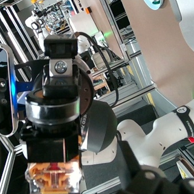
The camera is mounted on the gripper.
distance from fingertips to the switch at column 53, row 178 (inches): 0.9
